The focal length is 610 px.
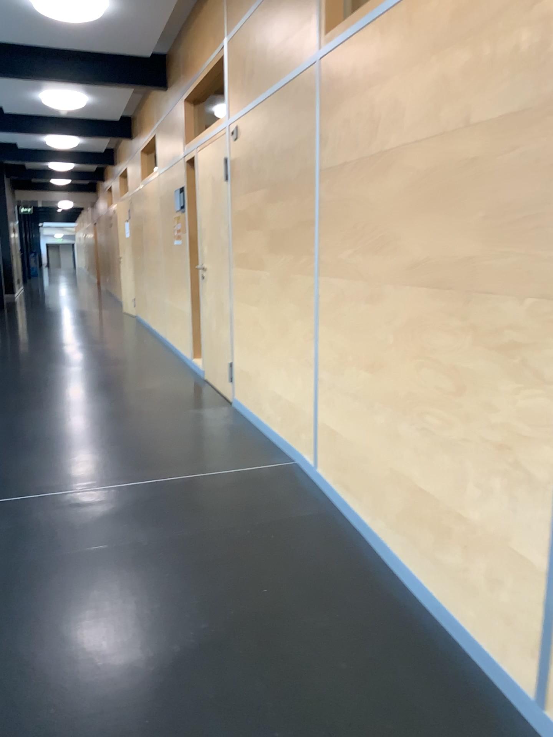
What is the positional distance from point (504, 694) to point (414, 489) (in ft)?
2.31

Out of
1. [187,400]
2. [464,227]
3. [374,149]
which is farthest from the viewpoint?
[187,400]

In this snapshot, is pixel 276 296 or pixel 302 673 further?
pixel 276 296

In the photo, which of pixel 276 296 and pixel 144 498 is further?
pixel 276 296

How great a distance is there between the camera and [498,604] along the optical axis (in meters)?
1.85

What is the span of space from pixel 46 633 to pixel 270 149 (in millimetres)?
2692

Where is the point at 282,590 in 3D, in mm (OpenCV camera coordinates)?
(27, 876, 2328)

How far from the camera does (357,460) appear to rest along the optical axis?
2.74 meters

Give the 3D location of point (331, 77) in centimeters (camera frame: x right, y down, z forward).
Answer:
(25, -126, 271)

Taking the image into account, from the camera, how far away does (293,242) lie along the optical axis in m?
3.25

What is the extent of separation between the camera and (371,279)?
249 centimetres

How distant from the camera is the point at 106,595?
2.25 meters

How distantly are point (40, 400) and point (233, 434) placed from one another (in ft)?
5.64

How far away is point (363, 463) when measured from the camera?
2.68m

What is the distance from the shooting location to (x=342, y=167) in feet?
8.75

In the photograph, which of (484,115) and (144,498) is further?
(144,498)

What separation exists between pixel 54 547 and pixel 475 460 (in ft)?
5.69

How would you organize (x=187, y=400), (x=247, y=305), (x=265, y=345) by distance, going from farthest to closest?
1. (x=187, y=400)
2. (x=247, y=305)
3. (x=265, y=345)

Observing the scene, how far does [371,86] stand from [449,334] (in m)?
1.07

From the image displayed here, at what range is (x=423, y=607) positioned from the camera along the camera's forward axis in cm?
224

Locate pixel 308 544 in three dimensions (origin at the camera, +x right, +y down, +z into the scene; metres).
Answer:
(0.14, 0.80, 2.64)

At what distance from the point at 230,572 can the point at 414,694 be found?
85 cm

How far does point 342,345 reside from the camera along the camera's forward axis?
2801 millimetres
